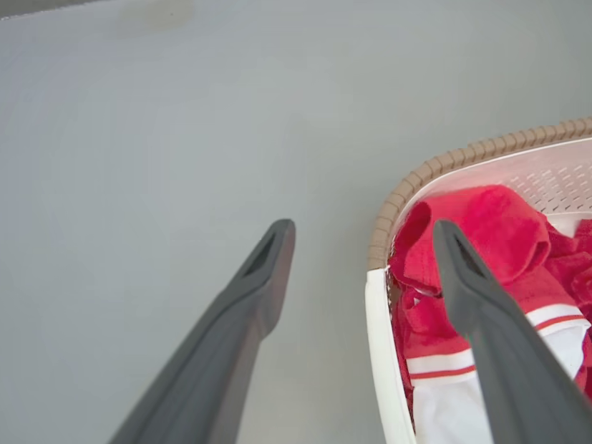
Along the camera's viewing axis, pixel (313, 76) is 34.0 cm out.
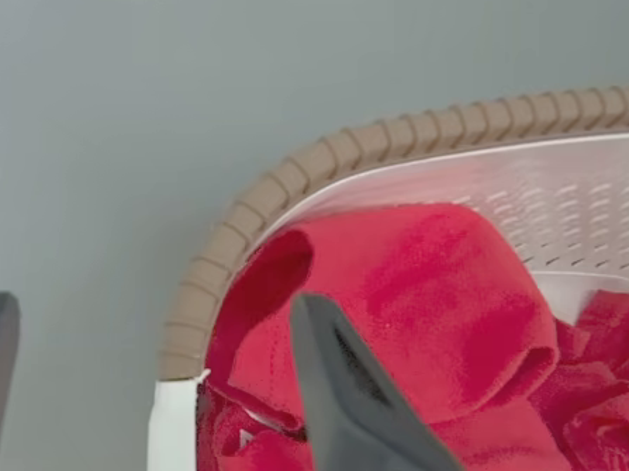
Along the camera's viewing axis, pixel (510, 308) is 19.8 cm out.
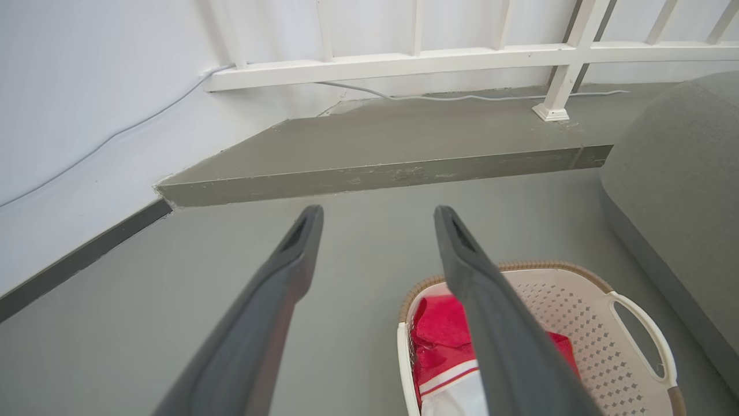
Along the camera's viewing axis, pixel (563, 387) is 5.2 cm out.
